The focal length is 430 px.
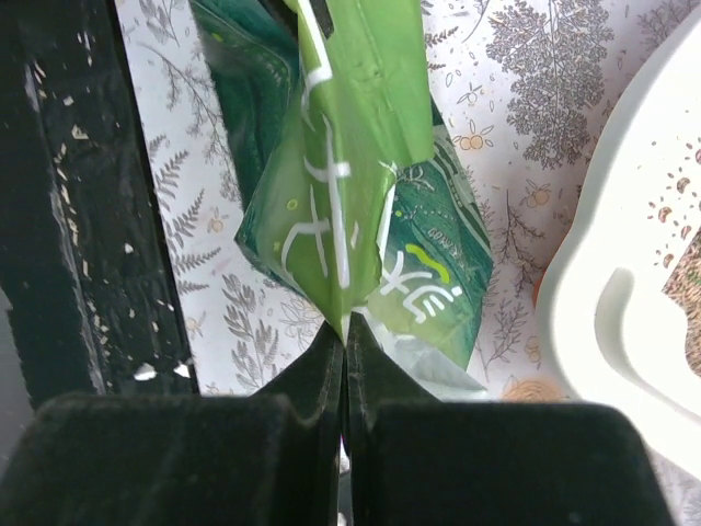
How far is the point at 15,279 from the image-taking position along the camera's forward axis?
30.7 cm

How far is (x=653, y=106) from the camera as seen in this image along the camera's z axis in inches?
7.69

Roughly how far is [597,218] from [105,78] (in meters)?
0.33

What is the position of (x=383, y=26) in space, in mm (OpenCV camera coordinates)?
(12, -91, 161)

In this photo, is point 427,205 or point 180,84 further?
point 180,84

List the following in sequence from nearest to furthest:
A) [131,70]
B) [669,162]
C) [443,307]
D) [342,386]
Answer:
[342,386], [443,307], [669,162], [131,70]

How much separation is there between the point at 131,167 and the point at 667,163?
32.5cm

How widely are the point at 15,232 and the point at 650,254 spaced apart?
1.301 feet

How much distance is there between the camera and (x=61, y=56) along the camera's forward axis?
30.3cm

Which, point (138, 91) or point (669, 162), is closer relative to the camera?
point (669, 162)

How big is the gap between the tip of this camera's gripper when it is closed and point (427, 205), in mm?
64

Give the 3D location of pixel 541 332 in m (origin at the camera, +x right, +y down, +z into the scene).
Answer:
(0.093, 0.031, 0.208)

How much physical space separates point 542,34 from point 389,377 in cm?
31.2

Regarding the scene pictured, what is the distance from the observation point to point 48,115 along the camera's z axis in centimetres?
30.4

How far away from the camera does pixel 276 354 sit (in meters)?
0.31

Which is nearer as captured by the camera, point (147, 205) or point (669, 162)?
point (669, 162)

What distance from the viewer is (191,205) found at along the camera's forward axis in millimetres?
306

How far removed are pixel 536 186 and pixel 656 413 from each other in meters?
0.17

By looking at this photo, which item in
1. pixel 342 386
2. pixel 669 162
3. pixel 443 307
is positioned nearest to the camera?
pixel 342 386

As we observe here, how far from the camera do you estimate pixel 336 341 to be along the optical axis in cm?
11.4

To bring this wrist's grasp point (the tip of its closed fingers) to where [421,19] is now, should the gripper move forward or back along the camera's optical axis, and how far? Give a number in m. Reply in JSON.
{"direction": "forward", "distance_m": 0.020}

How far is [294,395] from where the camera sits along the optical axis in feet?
0.26

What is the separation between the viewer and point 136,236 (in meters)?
0.31

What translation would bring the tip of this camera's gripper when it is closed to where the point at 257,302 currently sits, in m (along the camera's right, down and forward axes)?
(-0.065, 0.006, 0.160)

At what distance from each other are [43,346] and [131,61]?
0.21 meters

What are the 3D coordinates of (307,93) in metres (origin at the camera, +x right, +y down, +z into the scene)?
(-0.011, -0.042, 0.104)

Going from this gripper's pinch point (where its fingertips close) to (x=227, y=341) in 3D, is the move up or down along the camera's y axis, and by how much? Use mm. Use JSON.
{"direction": "down", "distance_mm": 34}
